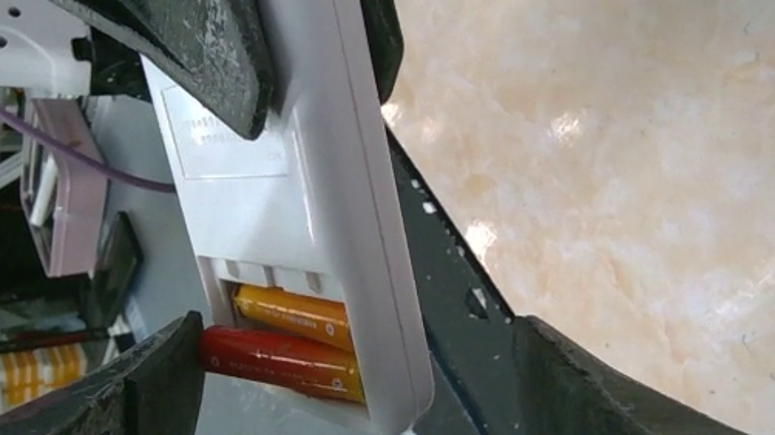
In this image, the battery @ <274, 358> sits on the gripper's left.
